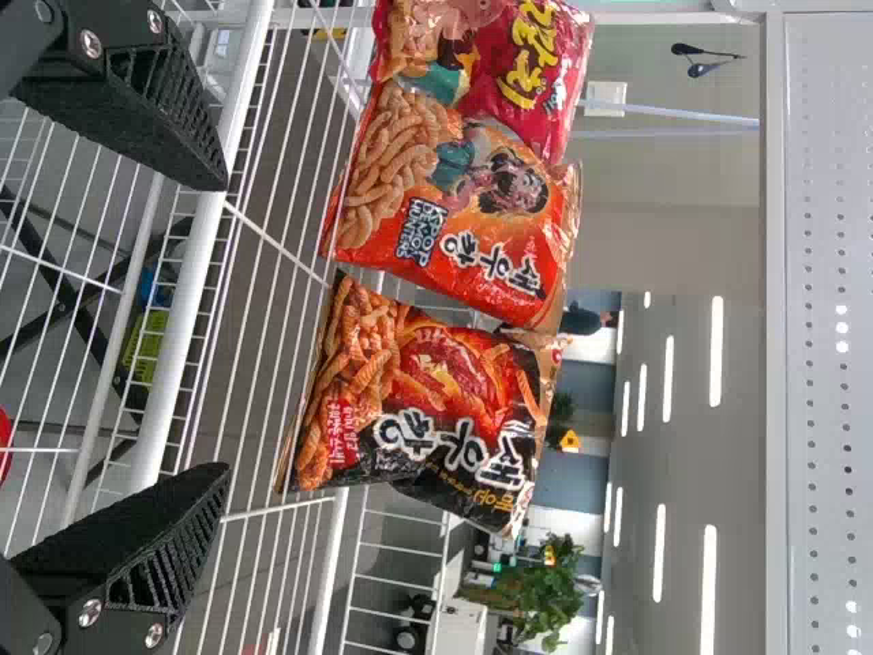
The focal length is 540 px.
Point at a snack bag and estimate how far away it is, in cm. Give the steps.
Position in the image: (453, 208)
Edge pixels: (353, 167), (572, 247)
Size in the image = √((572 − 353)² + (247 − 167)²) = 233 px
Physical size ≈ 19.3 cm
Depth = focal length × physical size ÷ size in the image = 540 × 19.3 ÷ 233 = 44.7 cm
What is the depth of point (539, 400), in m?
0.44
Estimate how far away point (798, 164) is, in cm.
46.6
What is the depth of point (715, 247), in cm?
175.8
